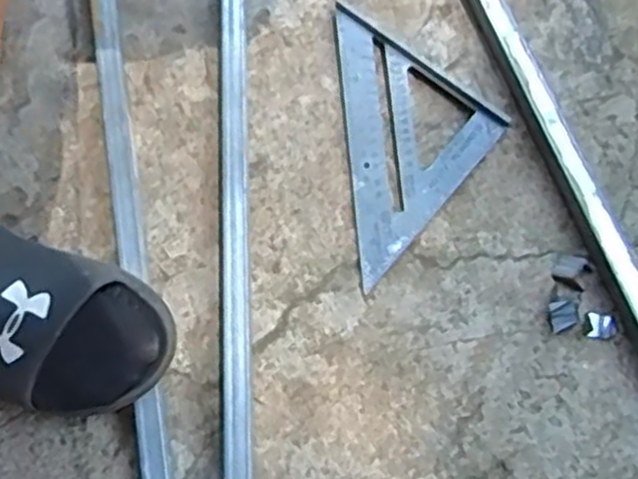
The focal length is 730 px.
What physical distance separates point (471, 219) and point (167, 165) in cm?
24.7

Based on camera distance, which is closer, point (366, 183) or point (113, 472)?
point (113, 472)

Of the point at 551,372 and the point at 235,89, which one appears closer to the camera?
the point at 551,372

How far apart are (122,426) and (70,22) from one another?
0.35m

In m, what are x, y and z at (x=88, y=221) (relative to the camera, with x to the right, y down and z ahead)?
(-0.183, -0.014, 0.580)

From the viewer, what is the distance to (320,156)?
0.60 m

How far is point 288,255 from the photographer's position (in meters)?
0.57

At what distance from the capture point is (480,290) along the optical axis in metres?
0.56

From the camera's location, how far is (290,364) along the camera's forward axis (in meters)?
0.54

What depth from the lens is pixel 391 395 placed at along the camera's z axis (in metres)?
0.54

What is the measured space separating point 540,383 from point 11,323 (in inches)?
14.74

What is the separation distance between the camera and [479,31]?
0.62 meters

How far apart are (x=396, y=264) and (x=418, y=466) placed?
0.15 m

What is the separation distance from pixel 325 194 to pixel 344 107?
7.8cm

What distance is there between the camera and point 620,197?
578mm

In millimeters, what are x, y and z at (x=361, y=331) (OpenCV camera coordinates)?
(32, 70, 551)

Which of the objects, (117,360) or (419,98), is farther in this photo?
(419,98)

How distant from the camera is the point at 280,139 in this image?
0.60 meters

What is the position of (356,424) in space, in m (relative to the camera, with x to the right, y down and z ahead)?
(0.028, 0.135, 0.530)

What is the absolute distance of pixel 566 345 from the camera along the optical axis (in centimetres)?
54.1

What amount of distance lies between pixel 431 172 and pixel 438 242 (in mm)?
56
